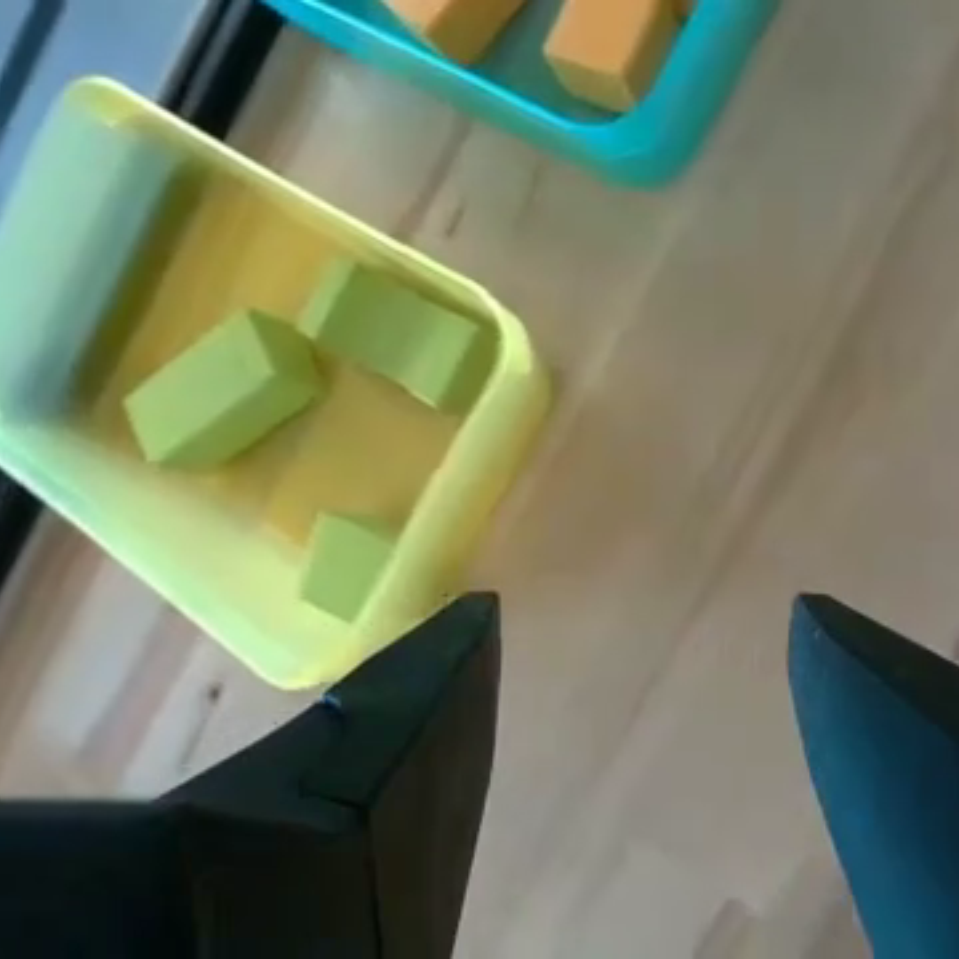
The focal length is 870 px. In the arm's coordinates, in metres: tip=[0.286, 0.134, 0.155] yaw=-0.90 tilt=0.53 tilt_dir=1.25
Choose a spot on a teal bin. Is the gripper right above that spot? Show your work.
Teal bin: at (638, 145)
Where the gripper would land: (779, 595)
Error right in the picture ≈ -0.031 m
Error up in the picture ≈ 0.125 m
Picture right, in the arm's axes = (cos(yaw), sin(yaw)) = (cos(-0.90), sin(-0.90)) = (0.622, -0.783)
Picture up, in the arm's axes = (-sin(yaw), cos(yaw)) = (0.783, 0.622)
Move = error right × picture right + error up × picture up = -0.031 × (0.622, -0.783) + 0.125 × (0.783, 0.622) = (0.079, 0.102) m
Target = tip + move = (0.286, 0.134) + (0.079, 0.102) = (0.365, 0.236) m
Length of the move = √(0.079² + 0.102²) = 0.129 m
Lined up (within 0.02 m)? 0.129 ≥ 0.02, so no
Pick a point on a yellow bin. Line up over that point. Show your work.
Yellow bin: at (158, 238)
Where the gripper would land: (779, 595)
Error right in the picture ≈ -0.230 m
Error up in the picture ≈ 0.135 m
Picture right, in the arm's axes = (cos(yaw), sin(yaw)) = (cos(-0.90), sin(-0.90)) = (0.622, -0.783)
Picture up, in the arm's axes = (-sin(yaw), cos(yaw)) = (0.783, 0.622)
Move = error right × picture right + error up × picture up = -0.230 × (0.622, -0.783) + 0.135 × (0.783, 0.622) = (-0.037, 0.264) m
Target = tip + move = (0.286, 0.134) + (-0.037, 0.264) = (0.249, 0.398) m
Length of the move = √((-0.037)² + 0.264²) = 0.267 m
Lined up before moving (within 0.02 m)? 0.267 ≥ 0.02, so no
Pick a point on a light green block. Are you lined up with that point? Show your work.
Light green block: at (241, 382)
Where the gripper would land: (779, 595)
Error right in the picture ≈ -0.173 m
Error up in the picture ≈ 0.071 m
Picture right, in the arm's axes = (cos(yaw), sin(yaw)) = (cos(-0.90), sin(-0.90)) = (0.622, -0.783)
Picture up, in the arm's axes = (-sin(yaw), cos(yaw)) = (0.783, 0.622)
Move = error right × picture right + error up × picture up = -0.173 × (0.622, -0.783) + 0.071 × (0.783, 0.622) = (-0.052, 0.180) m
Target = tip + move = (0.286, 0.134) + (-0.052, 0.180) = (0.234, 0.314) m
Length of the move = √((-0.052)² + 0.180²) = 0.187 m
Lined up (within 0.02 m)? 0.187 ≥ 0.02, so no
